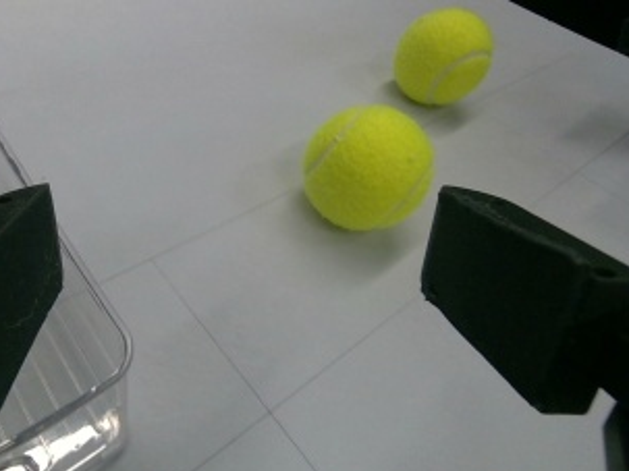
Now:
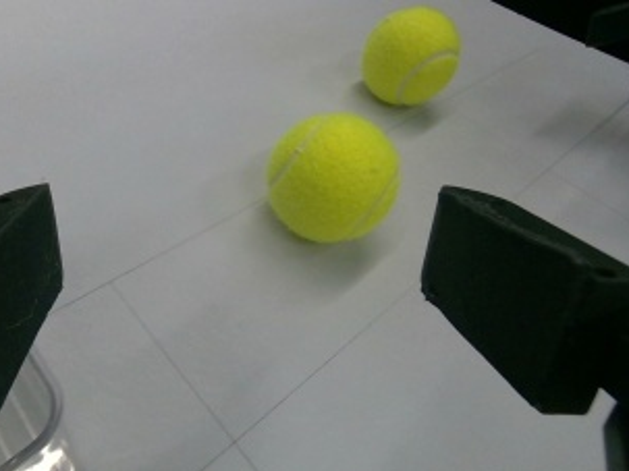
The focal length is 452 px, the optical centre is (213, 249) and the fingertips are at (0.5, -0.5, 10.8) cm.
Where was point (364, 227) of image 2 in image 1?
[398, 215]
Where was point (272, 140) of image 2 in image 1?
[307, 132]
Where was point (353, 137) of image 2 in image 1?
[391, 128]
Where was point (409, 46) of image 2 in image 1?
[443, 46]
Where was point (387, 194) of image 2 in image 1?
[421, 183]
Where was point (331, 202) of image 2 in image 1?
[367, 189]
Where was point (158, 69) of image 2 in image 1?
[194, 63]
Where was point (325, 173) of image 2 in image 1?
[363, 161]
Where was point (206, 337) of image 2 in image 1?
[243, 314]
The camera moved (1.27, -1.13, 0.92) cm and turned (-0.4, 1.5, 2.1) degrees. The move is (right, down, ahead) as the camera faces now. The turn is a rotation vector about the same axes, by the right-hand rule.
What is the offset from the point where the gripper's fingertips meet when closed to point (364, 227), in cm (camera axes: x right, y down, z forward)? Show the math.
In image 1: (398, 215)
Lens distortion: small
Without the rotation = (398, 215) rotated by (0.4, -1.5, -2.1) degrees = (383, 206)
Parallax in y = 206 − 227 = -21 px
Pixels from centre = 206 − 249 = -43 px
Depth = (focal length × move down − pixels from centre × move ahead) / parallax = (452 × (-1.13) − (-43) × 0.92) / (-21) = (-510.76 − (-39.56)) / (-21) = -471.2 / (-21) = 22.4 cm
Right of the camera = (x − centre x) × depth / focal length = (364 − 213) × 22.4 / 452 = 7.5 cm
Down from the camera = (y − centre y) × depth / focal length = (227 − 249) × 22.4 / 452 = -1.1 cm
From the fingertips = (right, down, depth) − fingertips = (7.5, -1.1, 22.4) − (0.5, -0.5, 10.8) = (7.0, -0.6, 11.6) cm
Would closing now pinch that exact spot? no
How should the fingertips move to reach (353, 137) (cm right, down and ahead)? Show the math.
In image 1: (391, 128)
Lens distortion: small
Without the rotation = (391, 128) rotated by (0.4, -1.5, -2.1) degrees = (373, 120)
Parallax in x = 373 − 353 = 20 px
Pixels from centre = 373 − 213 = 160 px
Depth = (focal length × move right − pixels from centre × move ahead) / parallax = (452 × 1.27 − 160 × 0.92) / 20 = (574.04 − 147.2) / 20 = 426.84 / 20 = 21.3 cm
Right of the camera = (x − centre x) × depth / focal length = (353 − 213) × 21.3 / 452 = 6.6 cm
Down from the camera = (y − centre y) × depth / focal length = (137 − 249) × 21.3 / 452 = -5.3 cm
From the fingertips = (right, down, depth) − fingertips = (6.6, -5.3, 21.3) − (0.5, -0.5, 10.8) = (6.1, -4.8, 10.5) cm
Would closing now pinch that exact spot? no
